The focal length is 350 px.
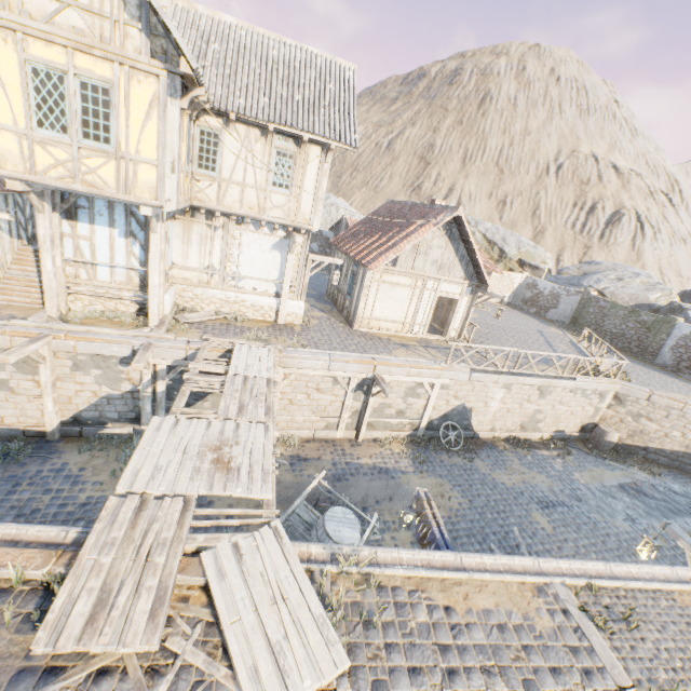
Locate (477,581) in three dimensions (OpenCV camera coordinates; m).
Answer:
(2.14, 3.81, 5.58)

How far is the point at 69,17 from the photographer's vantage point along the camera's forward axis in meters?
7.21

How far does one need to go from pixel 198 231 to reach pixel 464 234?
10.8 meters

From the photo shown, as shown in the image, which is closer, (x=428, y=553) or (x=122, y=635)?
(x=122, y=635)

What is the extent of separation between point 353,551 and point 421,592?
1.15m

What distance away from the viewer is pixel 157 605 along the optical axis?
4074mm

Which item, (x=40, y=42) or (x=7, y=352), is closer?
(x=40, y=42)

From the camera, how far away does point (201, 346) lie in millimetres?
10820

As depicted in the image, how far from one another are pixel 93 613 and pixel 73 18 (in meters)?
10.8

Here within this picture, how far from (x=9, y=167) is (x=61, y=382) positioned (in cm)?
566

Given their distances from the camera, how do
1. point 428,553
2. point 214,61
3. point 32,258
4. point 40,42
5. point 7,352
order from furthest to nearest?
point 32,258 > point 214,61 > point 7,352 > point 40,42 > point 428,553

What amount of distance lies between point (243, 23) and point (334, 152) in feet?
217

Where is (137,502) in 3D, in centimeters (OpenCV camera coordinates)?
(-318, 240, 529)

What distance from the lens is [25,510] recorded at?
8375mm

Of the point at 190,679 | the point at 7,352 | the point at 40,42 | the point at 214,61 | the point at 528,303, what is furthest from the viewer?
the point at 528,303

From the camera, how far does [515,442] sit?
15938 millimetres

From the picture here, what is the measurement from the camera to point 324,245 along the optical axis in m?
29.6

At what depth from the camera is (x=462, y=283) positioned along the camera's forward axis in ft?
54.2

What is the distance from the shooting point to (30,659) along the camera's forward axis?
363 cm

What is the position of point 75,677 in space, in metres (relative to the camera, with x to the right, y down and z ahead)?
(-2.79, 3.42, 3.56)

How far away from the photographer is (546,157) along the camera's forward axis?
62.0 meters

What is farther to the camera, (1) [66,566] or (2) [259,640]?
(1) [66,566]

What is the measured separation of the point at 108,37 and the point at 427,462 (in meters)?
15.2
